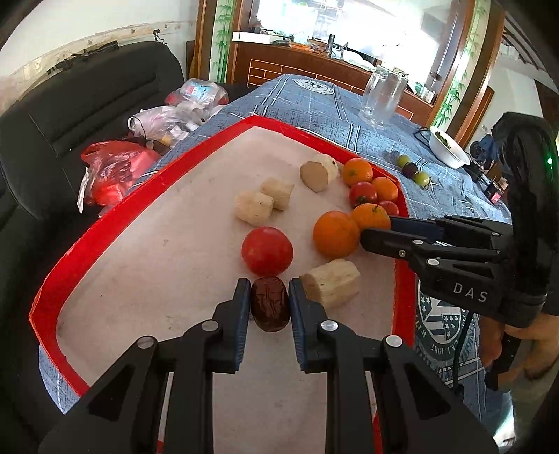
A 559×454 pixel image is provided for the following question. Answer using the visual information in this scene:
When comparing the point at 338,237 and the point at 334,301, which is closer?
the point at 334,301

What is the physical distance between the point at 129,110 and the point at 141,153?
1.320 feet

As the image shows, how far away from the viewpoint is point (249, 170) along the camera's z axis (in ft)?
0.680

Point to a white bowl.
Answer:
(449,150)

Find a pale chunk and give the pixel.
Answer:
(332, 283)

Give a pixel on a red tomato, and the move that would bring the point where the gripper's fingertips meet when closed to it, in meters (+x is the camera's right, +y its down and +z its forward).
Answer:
[267, 250], offset (0.000, -0.023, -0.006)

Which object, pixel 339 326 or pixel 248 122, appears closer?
pixel 339 326

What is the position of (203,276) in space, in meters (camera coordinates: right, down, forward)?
(-0.041, 0.030, 0.130)

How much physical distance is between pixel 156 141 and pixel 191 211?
64.2cm

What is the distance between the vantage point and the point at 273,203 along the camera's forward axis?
0.163 meters

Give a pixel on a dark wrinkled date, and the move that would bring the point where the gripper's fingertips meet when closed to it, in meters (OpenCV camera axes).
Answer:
[271,304], offset (0.002, 0.005, -0.022)

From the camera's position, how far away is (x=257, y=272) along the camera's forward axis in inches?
5.00

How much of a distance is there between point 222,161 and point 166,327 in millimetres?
158

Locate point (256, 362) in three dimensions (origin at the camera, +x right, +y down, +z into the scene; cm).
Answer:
(-0.7, 7.5, 10.5)

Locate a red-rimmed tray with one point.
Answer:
(105, 224)

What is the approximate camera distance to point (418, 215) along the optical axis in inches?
9.44

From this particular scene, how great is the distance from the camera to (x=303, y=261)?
155mm

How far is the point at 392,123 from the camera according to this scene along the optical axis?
1.606 ft

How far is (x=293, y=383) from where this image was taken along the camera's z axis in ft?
0.329

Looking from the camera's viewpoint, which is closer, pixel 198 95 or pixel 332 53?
pixel 198 95

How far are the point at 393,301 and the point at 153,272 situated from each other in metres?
0.181

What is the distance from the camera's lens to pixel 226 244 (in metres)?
0.150
